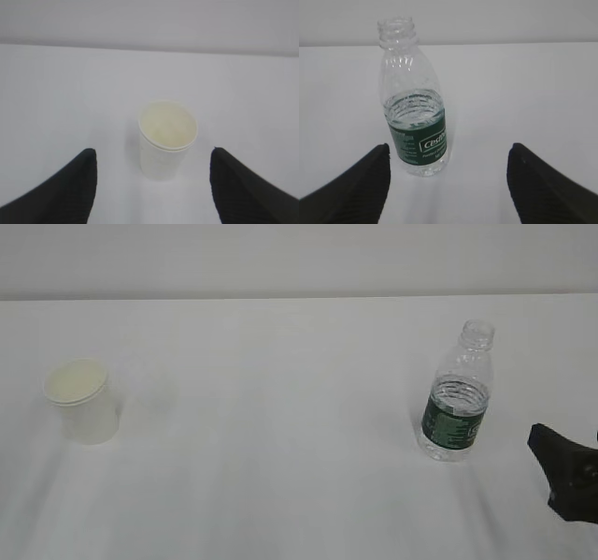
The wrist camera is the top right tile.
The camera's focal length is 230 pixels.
### With 2 inches more along my pointing direction, would I still be short of the bottle at pixel (416, 117)?
yep

### How far is the bottle at pixel (416, 117) displaced sideways from the gripper fingers? Give it in inches. Number only. Positive means left.
+1.1

